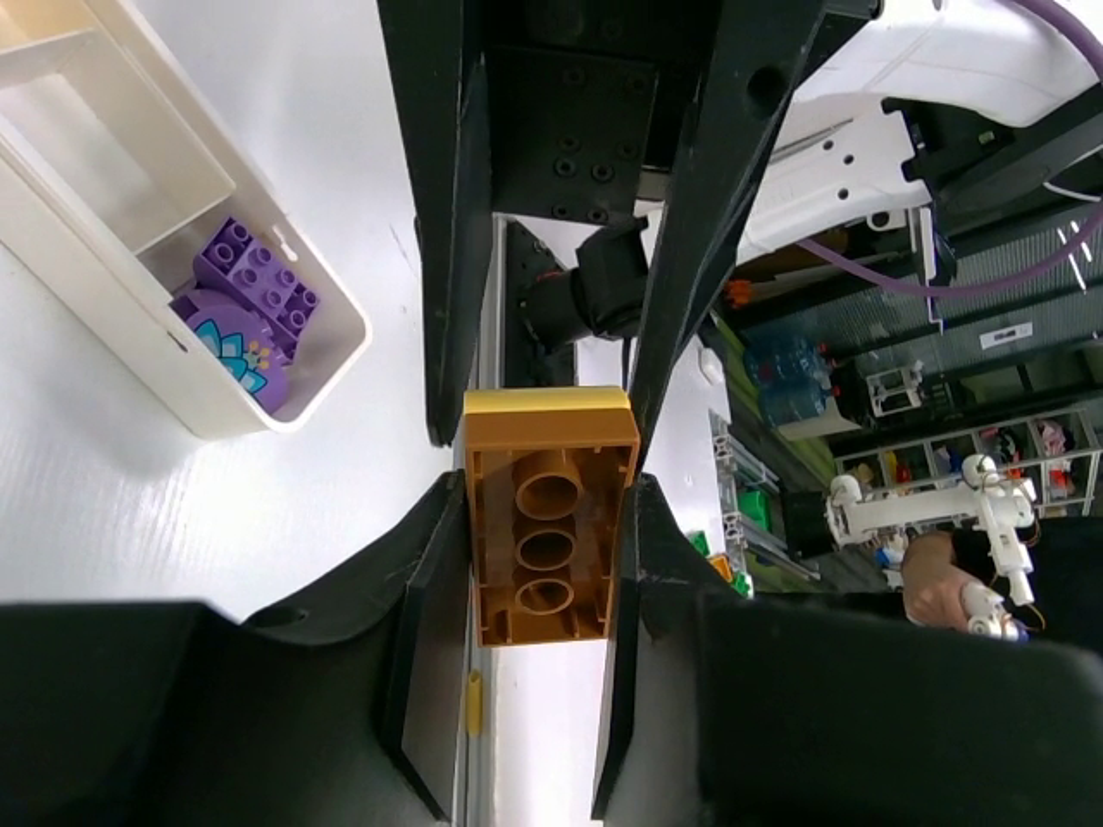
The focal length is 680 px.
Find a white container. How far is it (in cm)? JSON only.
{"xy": [124, 173], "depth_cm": 33.9}
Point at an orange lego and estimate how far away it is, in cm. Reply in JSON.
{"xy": [554, 452], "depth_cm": 12.4}
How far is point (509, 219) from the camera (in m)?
0.664
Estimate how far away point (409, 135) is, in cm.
13.4
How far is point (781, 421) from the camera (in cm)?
427.5
